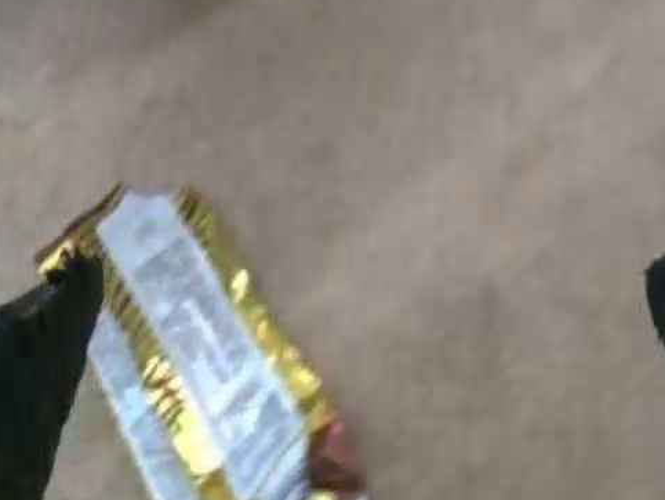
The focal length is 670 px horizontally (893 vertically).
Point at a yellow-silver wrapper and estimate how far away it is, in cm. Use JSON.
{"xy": [228, 423], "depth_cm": 25.8}
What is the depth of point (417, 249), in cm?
28.2
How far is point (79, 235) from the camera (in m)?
0.31
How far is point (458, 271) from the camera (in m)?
0.27
